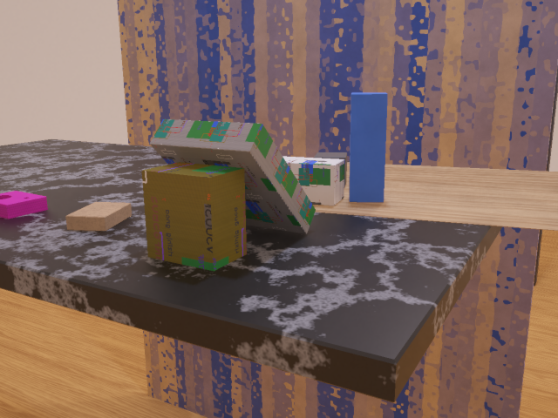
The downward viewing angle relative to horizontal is 14 deg.
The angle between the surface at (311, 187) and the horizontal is 90 deg.
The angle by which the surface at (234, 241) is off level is 90 deg.
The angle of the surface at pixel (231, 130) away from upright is 44 deg.
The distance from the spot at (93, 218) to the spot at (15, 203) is 13 cm.
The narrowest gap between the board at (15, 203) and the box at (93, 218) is 8 cm.
